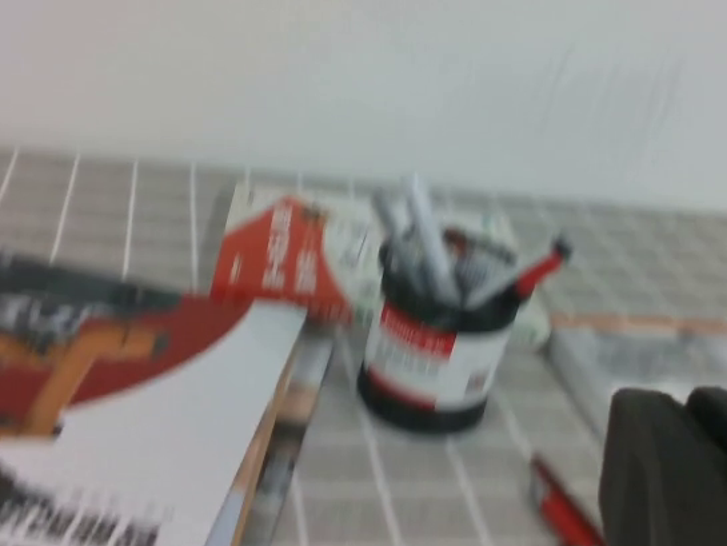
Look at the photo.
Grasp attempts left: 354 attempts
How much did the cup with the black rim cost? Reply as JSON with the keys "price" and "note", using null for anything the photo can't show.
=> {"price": null, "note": "The photo can't tell what the cup cost."}
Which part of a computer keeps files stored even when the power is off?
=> The storage drive
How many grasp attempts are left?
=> 354 attempts
Camera distance of the holder at pixel (426, 362)?
=> In this image, the depth of the holder at pixel (426, 362) is roughly 45.0cm.
Can you tell how far the spot at (12, 200) is from the camera?
=> Seen from the camera, the spot at (12, 200) lies at a depth of 62.6cm.
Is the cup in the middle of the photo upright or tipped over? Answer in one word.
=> Upright
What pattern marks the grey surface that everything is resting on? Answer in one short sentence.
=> It is marked with pale straight lines that form a grid.
Determine the distance from the holder at pixel (426, 362) to the spot at (254, 131).
=> Going straight from the holder at pixel (426, 362) to the spot at (254, 131) covers 36.2cm.
Give the depth of the spot at (182, 483) relative to the camera.
=> The spot at (182, 483) is at a depth of 39.1cm.
